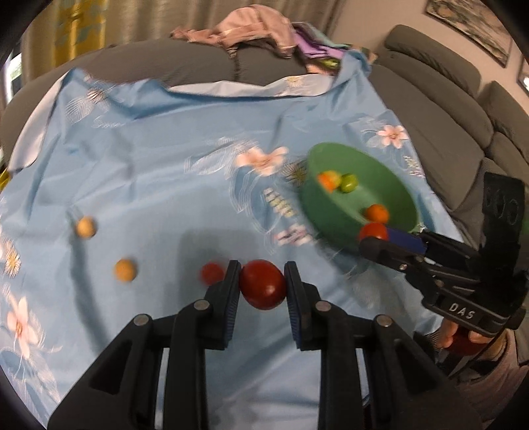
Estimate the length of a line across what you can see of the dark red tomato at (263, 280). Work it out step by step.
True size ≈ 2.8 cm
Endpoints: (263, 259), (263, 310)
Size in the image = 310 − 259 = 51 px
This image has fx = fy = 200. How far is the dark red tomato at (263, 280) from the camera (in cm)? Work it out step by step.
Depth = focal length × true size / size in the image = 200 × 2.8 / 51 = 11.0 cm
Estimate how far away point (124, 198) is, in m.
0.234
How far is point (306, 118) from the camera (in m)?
0.530
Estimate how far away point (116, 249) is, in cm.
20.1
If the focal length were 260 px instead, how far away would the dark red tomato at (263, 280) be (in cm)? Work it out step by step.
Depth = focal length × true size / size in the image = 260 × 2.8 / 51 = 14.3 cm
